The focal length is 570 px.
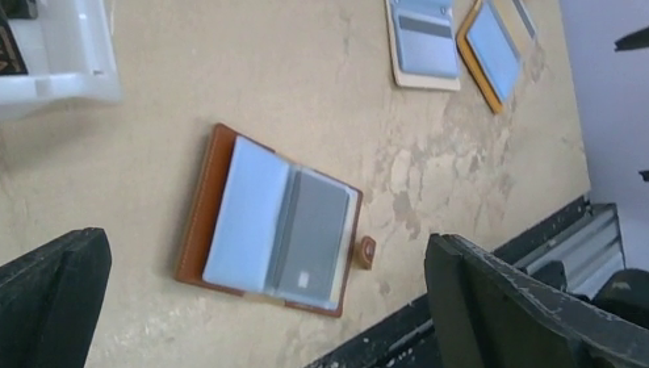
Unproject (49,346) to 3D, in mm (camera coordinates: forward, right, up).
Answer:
(110, -55, -32)

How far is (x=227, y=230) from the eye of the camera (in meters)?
0.361

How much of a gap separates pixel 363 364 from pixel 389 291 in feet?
0.215

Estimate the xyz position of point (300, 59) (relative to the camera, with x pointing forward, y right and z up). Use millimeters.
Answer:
(435, -20, 97)

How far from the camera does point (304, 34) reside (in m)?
0.439

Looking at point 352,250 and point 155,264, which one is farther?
point 352,250

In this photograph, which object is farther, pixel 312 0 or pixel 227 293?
pixel 312 0

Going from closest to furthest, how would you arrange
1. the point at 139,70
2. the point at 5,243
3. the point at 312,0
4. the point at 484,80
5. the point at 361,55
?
the point at 5,243 → the point at 139,70 → the point at 312,0 → the point at 361,55 → the point at 484,80

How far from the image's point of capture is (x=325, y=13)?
45.6 cm

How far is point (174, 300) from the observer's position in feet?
1.164

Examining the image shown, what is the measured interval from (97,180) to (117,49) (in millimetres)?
81

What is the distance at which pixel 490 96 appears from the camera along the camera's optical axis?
0.616 m

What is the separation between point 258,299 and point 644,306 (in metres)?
0.350

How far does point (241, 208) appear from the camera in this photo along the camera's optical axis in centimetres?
36.9

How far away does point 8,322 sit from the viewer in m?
0.094

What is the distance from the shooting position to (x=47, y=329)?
0.361 feet

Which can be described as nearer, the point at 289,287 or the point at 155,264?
the point at 155,264

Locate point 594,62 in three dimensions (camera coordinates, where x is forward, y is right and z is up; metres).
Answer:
(0.801, 0.378, 0.171)

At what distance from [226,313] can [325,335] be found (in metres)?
0.095

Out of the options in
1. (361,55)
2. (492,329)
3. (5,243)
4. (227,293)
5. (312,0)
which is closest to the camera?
(492,329)

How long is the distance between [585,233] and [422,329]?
0.357 metres

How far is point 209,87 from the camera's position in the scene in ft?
1.239

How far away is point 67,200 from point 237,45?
0.522 feet
